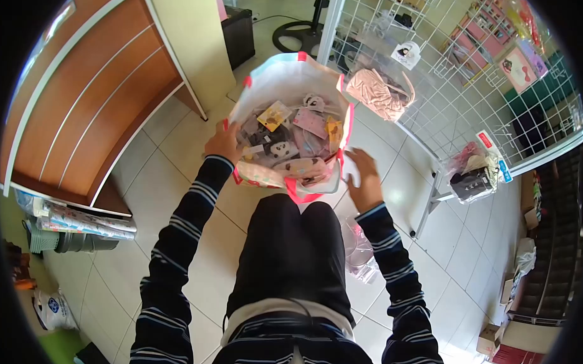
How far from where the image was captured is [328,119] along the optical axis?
66.1 centimetres

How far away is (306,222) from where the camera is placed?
519mm

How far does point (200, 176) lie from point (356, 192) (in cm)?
29.5

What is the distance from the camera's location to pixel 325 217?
55.1cm

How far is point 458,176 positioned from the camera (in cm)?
41.9

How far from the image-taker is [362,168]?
13.06 inches

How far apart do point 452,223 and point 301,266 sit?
2.976 ft

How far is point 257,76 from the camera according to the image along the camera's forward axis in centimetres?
49.2

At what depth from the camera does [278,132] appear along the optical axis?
24.69 inches

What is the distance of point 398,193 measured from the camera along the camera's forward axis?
0.786 m

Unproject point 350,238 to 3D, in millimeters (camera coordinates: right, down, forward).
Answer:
(220, 213, 683)

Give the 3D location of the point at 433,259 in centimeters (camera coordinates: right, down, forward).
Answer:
(69.7, 37.3, 70.7)

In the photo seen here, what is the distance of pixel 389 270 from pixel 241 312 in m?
0.332

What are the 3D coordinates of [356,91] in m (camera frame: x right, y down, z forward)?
(0.195, -0.278, 0.518)

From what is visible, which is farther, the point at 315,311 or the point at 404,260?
the point at 315,311

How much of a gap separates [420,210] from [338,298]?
0.641 metres

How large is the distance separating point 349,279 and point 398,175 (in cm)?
51.4

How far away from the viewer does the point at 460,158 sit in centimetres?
43.8

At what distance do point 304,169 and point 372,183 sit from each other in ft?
0.993
